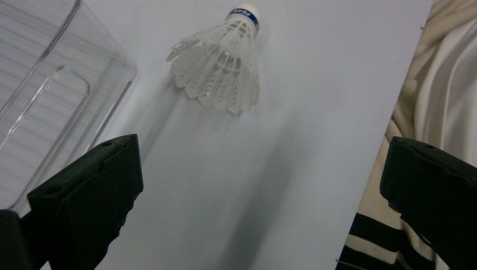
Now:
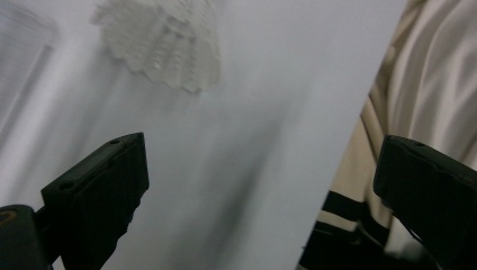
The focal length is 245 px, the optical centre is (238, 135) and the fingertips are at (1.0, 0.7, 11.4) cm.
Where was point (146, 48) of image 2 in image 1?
[201, 81]
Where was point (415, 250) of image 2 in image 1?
out of view
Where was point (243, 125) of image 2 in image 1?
[277, 142]
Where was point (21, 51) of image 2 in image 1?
[111, 85]
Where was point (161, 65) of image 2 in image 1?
[211, 94]
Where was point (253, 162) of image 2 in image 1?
[285, 176]
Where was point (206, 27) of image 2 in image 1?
[247, 64]
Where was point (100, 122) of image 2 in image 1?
[160, 138]
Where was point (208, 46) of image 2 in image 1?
[249, 74]
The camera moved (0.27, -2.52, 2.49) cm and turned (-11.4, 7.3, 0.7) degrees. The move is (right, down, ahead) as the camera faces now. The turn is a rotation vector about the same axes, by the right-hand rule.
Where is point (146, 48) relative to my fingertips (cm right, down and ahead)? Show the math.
Same point in image 1: (201, 81)
Lens distortion: small
With the camera's turn undone = (201, 81) rotated by (11.4, -7.3, -0.7) degrees = (163, 25)
Shift in y = 25 - 48 = -23 px
Pixels from centre = 25 - 135 = -110 px
Depth = (focal length * move down - pixels from centre * move ahead) / shift = (245 * (-2.52) - (-110) * 2.49) / (-23) = (-617.4 - (-273.9)) / (-23) = -343.5 / (-23) = 14.9 cm
Right of the camera = (x - centre x) * depth / focal length = (146 - 238) * 14.9 / 245 = -5.6 cm
Down from the camera = (y - centre y) * depth / focal length = (48 - 135) * 14.9 / 245 = -5.3 cm
From the fingertips = (right, down, depth) - fingertips = (-5.6, -5.3, 14.9) - (1.0, 0.7, 11.4) = (-6.6, -6.0, 3.5) cm
Between the fingers? no
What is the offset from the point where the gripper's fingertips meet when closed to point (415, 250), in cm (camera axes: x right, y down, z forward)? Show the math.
Same point in image 1: out of view, so can't triangulate
Depth: about 21.7 cm
Right of the camera: about 15.9 cm
Down from the camera: about 10.3 cm
From the fingertips = (right, down, depth) - fingertips = (15.9, 10.3, 21.7) - (1.0, 0.7, 11.4) = (14.9, 9.6, 10.3) cm
Between the fingers? no
